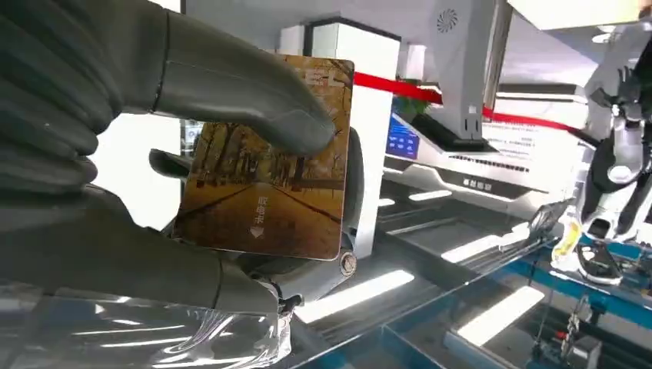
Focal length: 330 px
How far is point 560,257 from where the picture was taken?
192.4 cm
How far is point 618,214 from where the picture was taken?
157.5 cm
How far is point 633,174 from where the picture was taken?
151.5 cm
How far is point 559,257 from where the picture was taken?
192.7 cm
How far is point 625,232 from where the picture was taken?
165.1 cm
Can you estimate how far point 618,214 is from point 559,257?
45.4 cm
